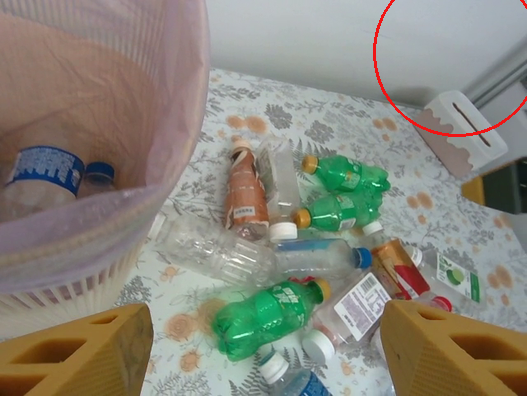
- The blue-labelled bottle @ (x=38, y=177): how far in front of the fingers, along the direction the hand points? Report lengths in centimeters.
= 19.8
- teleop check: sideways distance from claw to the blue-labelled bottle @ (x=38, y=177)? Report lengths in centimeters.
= left by 20.5
